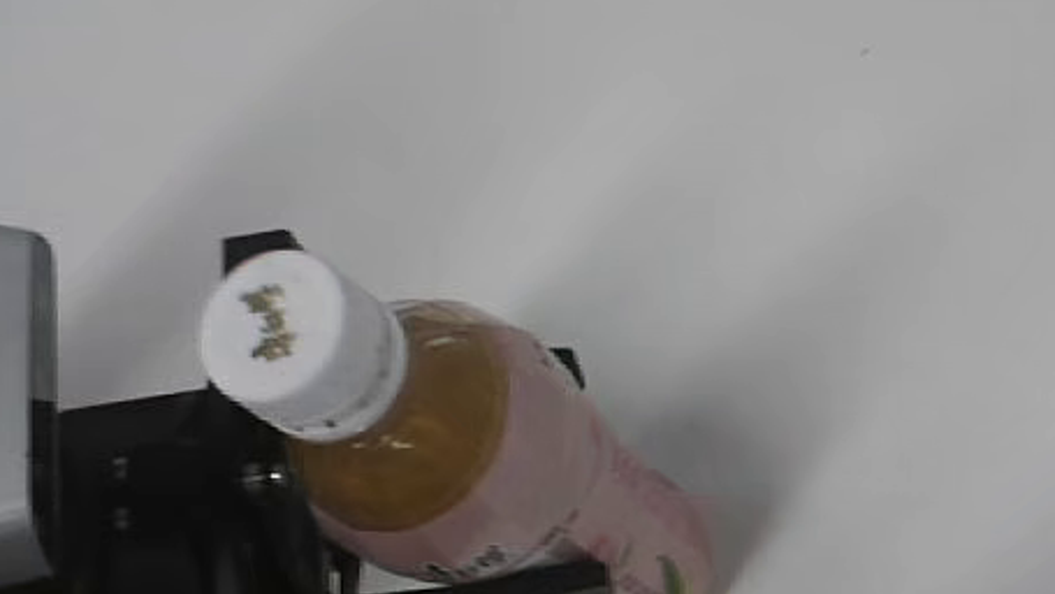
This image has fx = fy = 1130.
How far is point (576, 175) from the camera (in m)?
0.46
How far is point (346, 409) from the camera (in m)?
0.21
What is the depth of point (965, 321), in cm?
39.7
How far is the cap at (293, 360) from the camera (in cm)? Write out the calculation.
Actual size ≈ 2.8 cm
Opposite edges: (257, 413), (348, 282)
Size in pixels = sqrt((348 - 257)^2 + (413 - 282)^2) = 160 px
Distance = focal length * actual size / size in pixels = 1130 * 2.8 / 160 = 19.8 cm
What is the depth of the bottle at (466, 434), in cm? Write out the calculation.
Actual size ≈ 5.8 cm
Opposite edges: (403, 574), (514, 328)
Size in pixels = sqrt((514 - 403)^2 + (574 - 328)^2) = 270 px
Distance = focal length * actual size / size in pixels = 1130 * 5.8 / 270 = 24.3 cm
